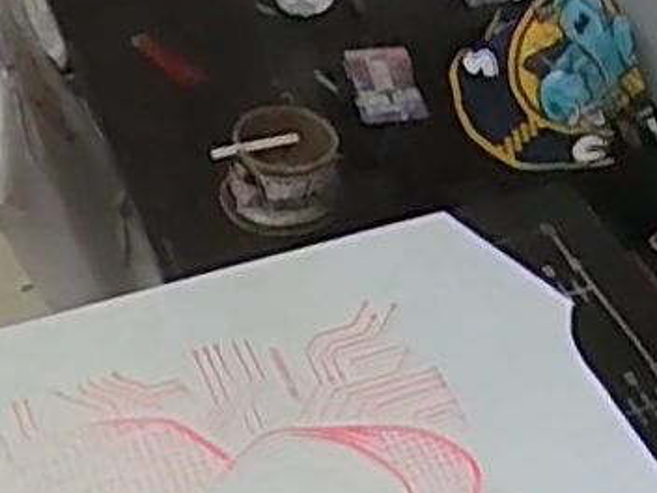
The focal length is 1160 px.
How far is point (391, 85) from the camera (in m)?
1.038
